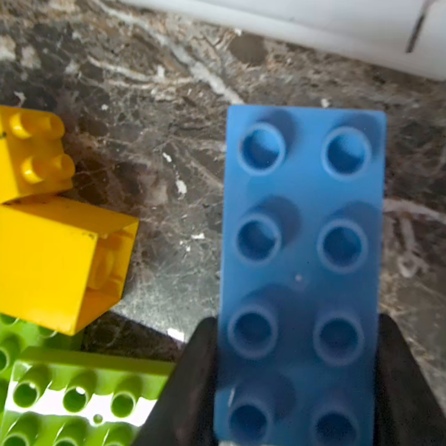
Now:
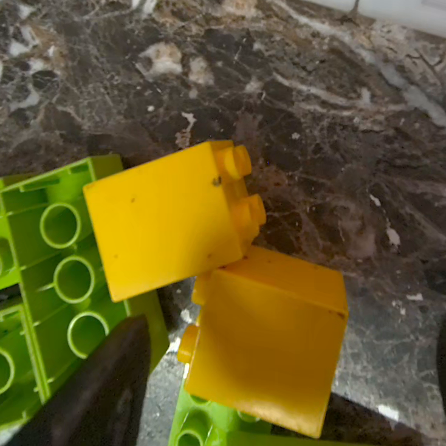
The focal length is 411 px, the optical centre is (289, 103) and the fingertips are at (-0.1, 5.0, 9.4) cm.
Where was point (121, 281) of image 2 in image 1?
out of view
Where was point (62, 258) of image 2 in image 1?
out of view
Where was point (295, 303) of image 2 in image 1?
[57, 228]
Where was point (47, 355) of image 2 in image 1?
out of view
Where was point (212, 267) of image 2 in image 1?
out of view
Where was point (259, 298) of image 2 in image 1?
[30, 227]
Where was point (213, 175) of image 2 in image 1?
out of view
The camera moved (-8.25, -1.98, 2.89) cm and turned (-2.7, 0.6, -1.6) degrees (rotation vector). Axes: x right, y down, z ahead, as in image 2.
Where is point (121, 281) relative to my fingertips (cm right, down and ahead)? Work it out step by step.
Match in image 1: out of view, so can't triangulate
Depth by eye ~ 11.6 cm
Right of the camera ~ -4.7 cm
Down from the camera ~ 4.7 cm
Offset = (right, down, depth) - fingertips = (-4.7, 4.7, 11.6) - (-0.1, 5.0, 9.4) = (-4.6, -0.3, 2.2) cm
Is that point where the fingertips would close? no
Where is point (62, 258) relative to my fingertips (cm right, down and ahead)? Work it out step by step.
Match in image 1: out of view, so can't triangulate
Depth by eye ~ 13.5 cm
Right of the camera ~ -7.5 cm
Down from the camera ~ 4.8 cm
Offset = (right, down, depth) - fingertips = (-7.5, 4.8, 13.5) - (-0.1, 5.0, 9.4) = (-7.4, -0.2, 4.1) cm
Is that point where the fingertips would close? no
